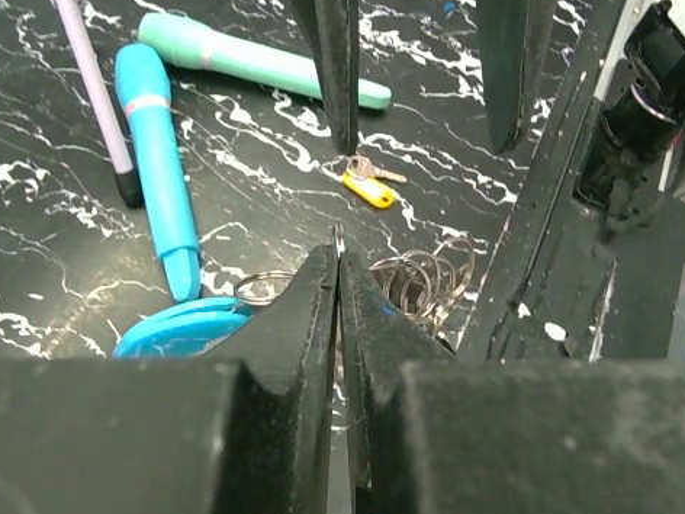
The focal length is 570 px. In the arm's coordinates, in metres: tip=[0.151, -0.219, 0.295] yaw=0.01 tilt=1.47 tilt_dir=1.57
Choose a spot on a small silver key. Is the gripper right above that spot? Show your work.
Small silver key: at (360, 166)
Where the gripper would land: (295, 450)
Error right in the picture ≈ 0.045 m
Error up in the picture ≈ 0.230 m
Picture right, in the arm's axes = (cos(yaw), sin(yaw)) = (cos(0.01), sin(0.01)) = (1.000, 0.010)
Picture up, in the arm's axes = (-sin(yaw), cos(yaw)) = (-0.010, 1.000)
Move = error right × picture right + error up × picture up = 0.045 × (1.000, 0.010) + 0.230 × (-0.010, 1.000) = (0.043, 0.230) m
Target = tip + move = (0.151, -0.219) + (0.043, 0.230) = (0.194, 0.011) m
Distance to move = √(0.043² + 0.230²) = 0.234 m
Lined up (within 0.02 m)? 0.234 ≥ 0.02, so no
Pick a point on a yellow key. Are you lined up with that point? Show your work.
Yellow key: at (376, 193)
Where the gripper would land: (295, 450)
Error right in the picture ≈ 0.059 m
Error up in the picture ≈ 0.201 m
Picture right, in the arm's axes = (cos(yaw), sin(yaw)) = (cos(0.01), sin(0.01)) = (1.000, 0.010)
Picture up, in the arm's axes = (-sin(yaw), cos(yaw)) = (-0.010, 1.000)
Move = error right × picture right + error up × picture up = 0.059 × (1.000, 0.010) + 0.201 × (-0.010, 1.000) = (0.057, 0.202) m
Target = tip + move = (0.151, -0.219) + (0.057, 0.202) = (0.208, -0.017) m
Distance to move = √(0.057² + 0.202²) = 0.210 m
Lined up (within 0.02 m)? 0.210 ≥ 0.02, so no
